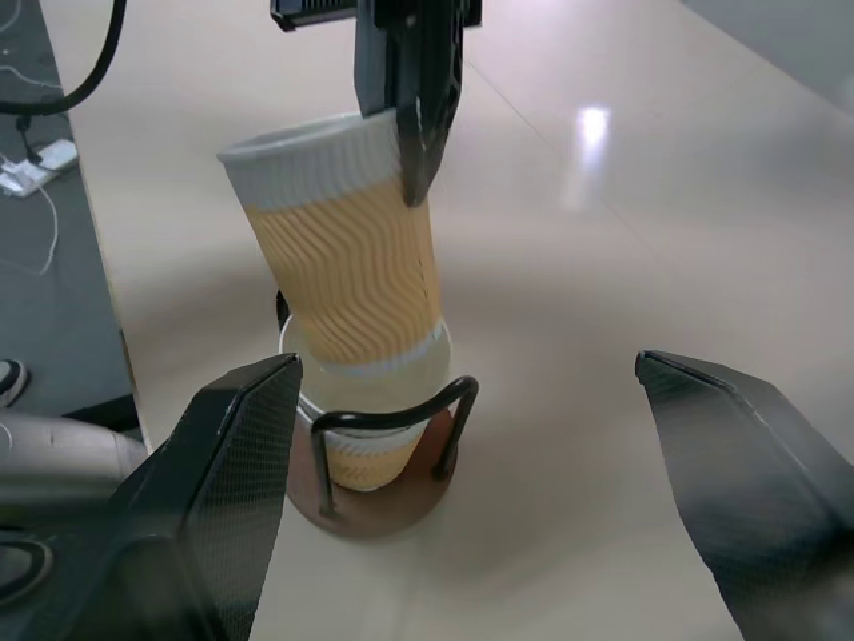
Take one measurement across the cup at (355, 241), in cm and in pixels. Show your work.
Actual size ≈ 5.6 cm
Opposite edges: (273, 271), (429, 216)
Size in pixels = sqrt((429 - 273)^2 + (271 - 216)^2) = 165 px
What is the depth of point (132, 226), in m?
0.381
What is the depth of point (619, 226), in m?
0.434
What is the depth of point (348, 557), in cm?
26.0
